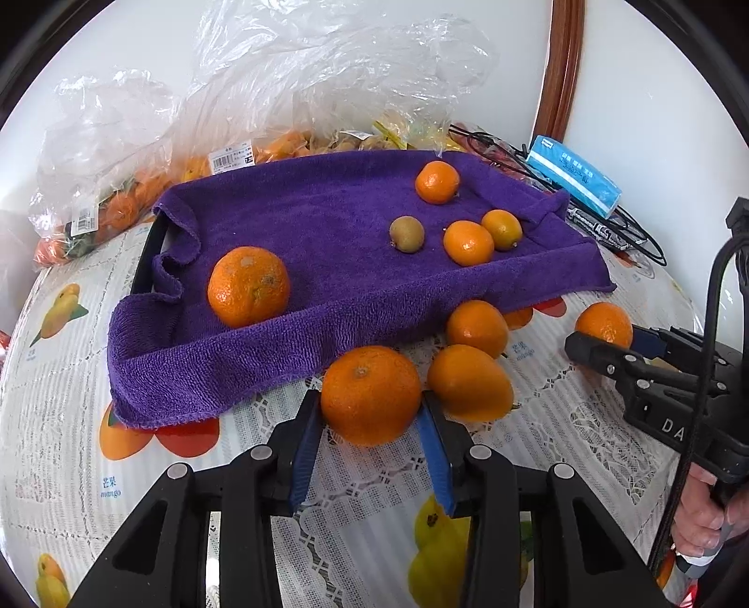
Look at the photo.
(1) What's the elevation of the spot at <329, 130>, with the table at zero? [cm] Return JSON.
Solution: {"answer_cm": 4.3}
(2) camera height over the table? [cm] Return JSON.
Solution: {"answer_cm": 12.2}
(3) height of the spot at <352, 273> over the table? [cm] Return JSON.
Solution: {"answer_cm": 0.0}
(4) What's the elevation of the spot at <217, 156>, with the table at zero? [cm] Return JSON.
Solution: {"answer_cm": 3.5}
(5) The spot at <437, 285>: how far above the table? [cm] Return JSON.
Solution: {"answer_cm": 3.6}
